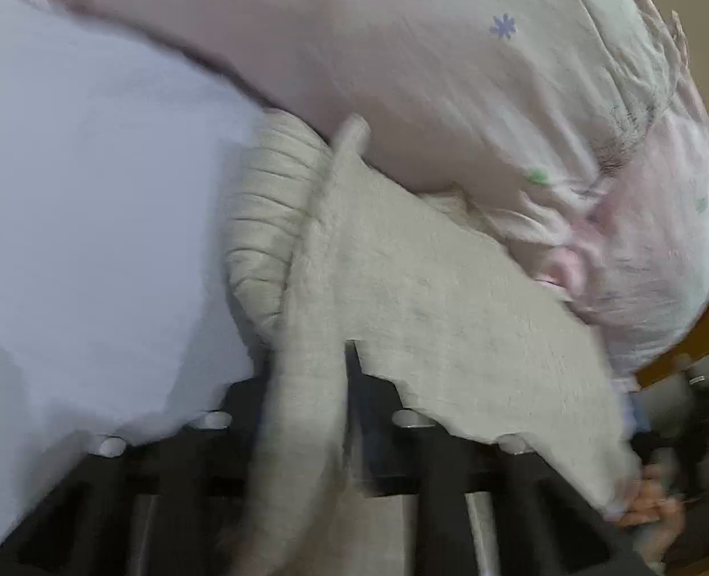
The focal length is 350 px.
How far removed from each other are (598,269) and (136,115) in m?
0.448

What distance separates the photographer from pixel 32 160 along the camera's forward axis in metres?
0.083

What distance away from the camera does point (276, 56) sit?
0.522 feet

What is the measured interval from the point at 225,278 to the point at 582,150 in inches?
11.22

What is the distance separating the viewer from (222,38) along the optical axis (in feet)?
0.488

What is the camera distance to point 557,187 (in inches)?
9.76

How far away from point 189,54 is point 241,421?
20.1 centimetres

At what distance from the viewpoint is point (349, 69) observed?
166 millimetres

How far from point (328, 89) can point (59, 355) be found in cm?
18.2

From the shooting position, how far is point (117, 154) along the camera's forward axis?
11.1 cm

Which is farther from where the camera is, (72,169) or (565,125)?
(565,125)

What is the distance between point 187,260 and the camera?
11.5cm

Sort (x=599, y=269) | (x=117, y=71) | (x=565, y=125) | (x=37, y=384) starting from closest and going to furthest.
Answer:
(x=37, y=384), (x=117, y=71), (x=565, y=125), (x=599, y=269)

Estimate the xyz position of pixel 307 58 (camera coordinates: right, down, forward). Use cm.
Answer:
(-2.2, -12.4, 16.0)

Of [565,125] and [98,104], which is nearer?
[98,104]

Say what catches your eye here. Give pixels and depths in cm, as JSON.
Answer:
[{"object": "white bed sheet", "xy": [29, 179], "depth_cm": 8.1}, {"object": "small cream knitted garment", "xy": [428, 294], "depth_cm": 18.0}]

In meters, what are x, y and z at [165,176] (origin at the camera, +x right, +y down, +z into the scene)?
(-0.076, -0.045, 0.122)

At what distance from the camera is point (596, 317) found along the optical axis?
38.7 cm
